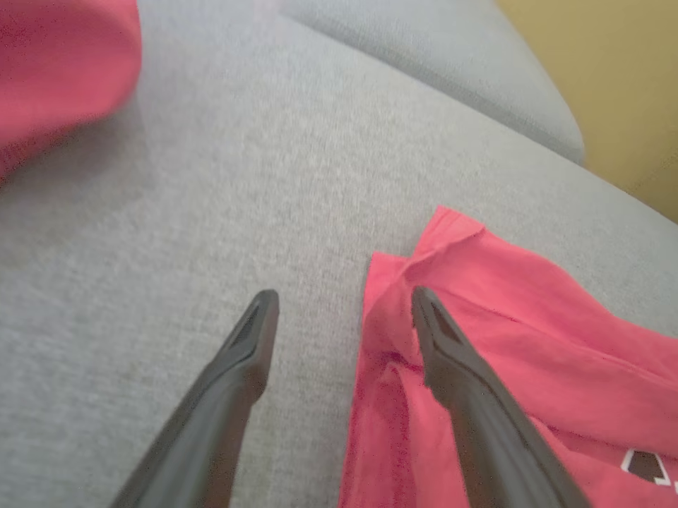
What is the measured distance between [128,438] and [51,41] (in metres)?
0.12

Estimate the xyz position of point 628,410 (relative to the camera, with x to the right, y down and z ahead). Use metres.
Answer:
(0.131, 0.070, 0.146)

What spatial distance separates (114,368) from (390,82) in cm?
28.7

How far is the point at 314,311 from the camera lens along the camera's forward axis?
13.4 cm

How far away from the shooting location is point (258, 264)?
0.14 metres

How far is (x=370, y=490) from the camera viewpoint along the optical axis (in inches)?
4.05

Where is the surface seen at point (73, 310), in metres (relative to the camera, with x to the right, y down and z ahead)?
(-0.082, 0.018, 0.105)

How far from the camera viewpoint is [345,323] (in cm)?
13.6

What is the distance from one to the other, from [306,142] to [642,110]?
693mm

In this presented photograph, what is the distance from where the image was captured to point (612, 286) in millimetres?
226

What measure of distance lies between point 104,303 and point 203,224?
45mm

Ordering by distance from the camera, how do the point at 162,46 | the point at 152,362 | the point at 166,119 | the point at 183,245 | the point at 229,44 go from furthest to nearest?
the point at 229,44 > the point at 162,46 > the point at 166,119 > the point at 183,245 > the point at 152,362

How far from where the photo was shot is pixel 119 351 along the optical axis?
4.07 inches

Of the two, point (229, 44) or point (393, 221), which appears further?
point (229, 44)

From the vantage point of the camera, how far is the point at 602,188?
34.7 cm

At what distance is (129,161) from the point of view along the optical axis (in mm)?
141

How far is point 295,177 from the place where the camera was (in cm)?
17.1

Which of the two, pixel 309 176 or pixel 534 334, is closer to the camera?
pixel 534 334

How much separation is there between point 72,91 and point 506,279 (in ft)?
0.59

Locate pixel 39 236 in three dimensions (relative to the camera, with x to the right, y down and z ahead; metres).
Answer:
(-0.099, -0.006, 0.112)

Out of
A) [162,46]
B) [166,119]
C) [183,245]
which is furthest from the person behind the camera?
[162,46]

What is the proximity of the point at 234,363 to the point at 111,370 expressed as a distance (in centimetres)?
5.2

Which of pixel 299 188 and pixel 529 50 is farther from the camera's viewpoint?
pixel 529 50
